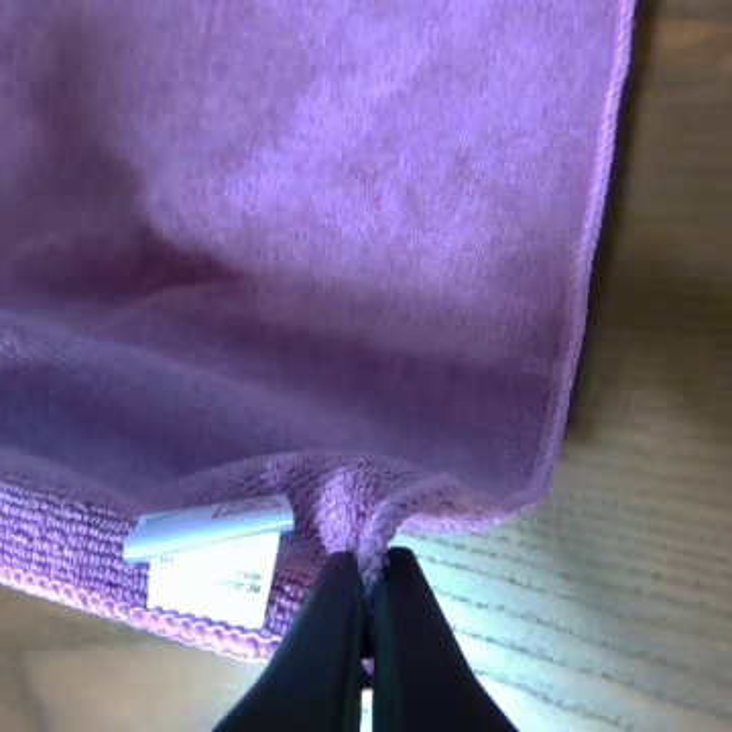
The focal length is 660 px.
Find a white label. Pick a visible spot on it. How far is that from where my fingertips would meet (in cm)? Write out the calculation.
Where the fingertips would meet: pixel (366, 605), depth ≈ 9.5 cm
White label: pixel (208, 580), depth ≈ 10.8 cm
Ahead = object depth - fingertip depth = 10.8 - 9.5 = 1.3 cm
Right of the fingertips ≈ -2.6 cm
Down from the fingertips ≈ 0.1 cm
Total distance = √(ahead² + right² + down²) = √(1.3² + (-2.6)² + 0.1²) = 2.9 cm
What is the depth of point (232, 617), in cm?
10.8
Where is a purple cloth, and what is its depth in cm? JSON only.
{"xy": [196, 283], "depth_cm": 21.6}
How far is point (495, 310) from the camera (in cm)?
18.1
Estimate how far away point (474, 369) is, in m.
0.181
